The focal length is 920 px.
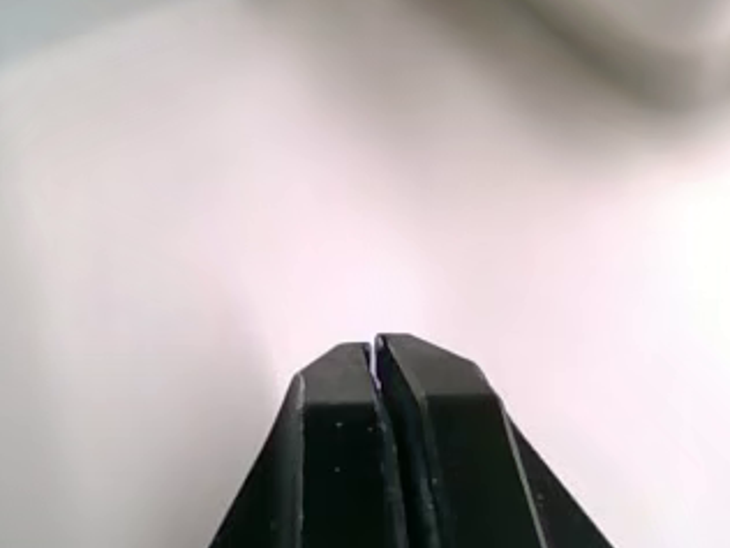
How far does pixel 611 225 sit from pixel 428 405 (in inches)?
3.33

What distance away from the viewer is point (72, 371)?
123 mm

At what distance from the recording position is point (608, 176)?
0.504 feet

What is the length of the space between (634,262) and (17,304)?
93 mm

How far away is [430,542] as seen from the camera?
6.3 centimetres

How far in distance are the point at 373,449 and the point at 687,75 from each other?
120 mm

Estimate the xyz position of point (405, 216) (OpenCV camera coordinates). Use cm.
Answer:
(0.6, -0.9, 14.6)

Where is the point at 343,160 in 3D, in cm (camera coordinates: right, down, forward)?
(-0.4, -1.9, 15.1)

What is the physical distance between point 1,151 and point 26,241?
0.020 m

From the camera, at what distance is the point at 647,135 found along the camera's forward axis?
6.29 inches

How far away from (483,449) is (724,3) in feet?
0.336

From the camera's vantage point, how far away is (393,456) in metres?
0.071

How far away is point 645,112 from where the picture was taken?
0.162 meters

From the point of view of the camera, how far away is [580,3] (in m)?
0.160

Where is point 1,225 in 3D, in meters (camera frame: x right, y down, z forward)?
(-0.056, -0.007, 0.139)

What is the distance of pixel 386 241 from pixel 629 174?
0.144 ft

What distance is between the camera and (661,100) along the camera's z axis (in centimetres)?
16.5

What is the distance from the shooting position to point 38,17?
0.547 ft
